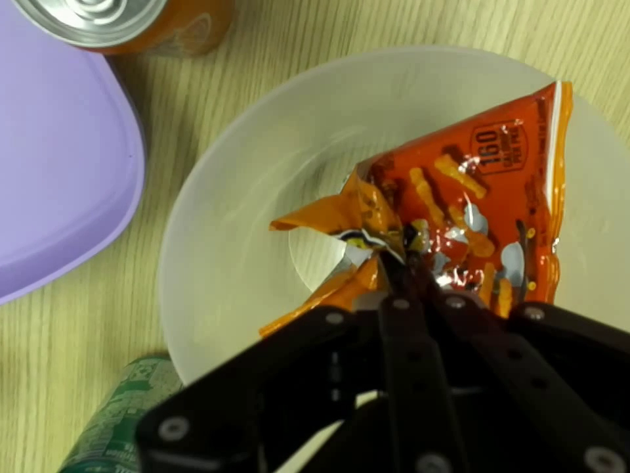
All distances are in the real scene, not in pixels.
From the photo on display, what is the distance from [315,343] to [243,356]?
0.66 inches

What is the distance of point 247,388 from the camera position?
0.314 ft

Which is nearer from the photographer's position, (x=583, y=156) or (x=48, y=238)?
(x=583, y=156)

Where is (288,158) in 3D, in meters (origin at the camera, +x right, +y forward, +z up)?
(-0.013, 0.237, 0.039)

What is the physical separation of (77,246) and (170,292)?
0.10 meters

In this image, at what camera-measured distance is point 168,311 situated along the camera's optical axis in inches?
7.71

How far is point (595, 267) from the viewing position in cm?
21.9

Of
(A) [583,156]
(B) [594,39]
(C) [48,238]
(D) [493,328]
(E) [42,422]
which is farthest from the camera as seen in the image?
(E) [42,422]

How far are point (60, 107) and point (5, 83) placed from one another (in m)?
0.03

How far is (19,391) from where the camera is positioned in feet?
1.02

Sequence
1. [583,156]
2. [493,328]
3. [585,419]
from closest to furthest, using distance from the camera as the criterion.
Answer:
[585,419] → [493,328] → [583,156]

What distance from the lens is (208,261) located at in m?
0.21

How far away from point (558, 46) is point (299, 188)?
0.15 metres

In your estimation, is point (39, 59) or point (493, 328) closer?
point (493, 328)

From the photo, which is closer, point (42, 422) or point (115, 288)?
point (115, 288)

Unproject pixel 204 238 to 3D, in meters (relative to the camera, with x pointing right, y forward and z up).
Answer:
(-0.047, 0.204, -0.001)

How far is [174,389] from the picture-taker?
0.27 metres

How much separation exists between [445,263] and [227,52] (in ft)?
0.52

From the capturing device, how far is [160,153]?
26.1 cm

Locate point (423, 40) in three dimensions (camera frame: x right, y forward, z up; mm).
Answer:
(55, 242, 99)

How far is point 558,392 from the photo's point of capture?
0.09 meters

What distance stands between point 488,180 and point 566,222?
0.304ft

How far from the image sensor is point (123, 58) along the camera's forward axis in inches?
9.63
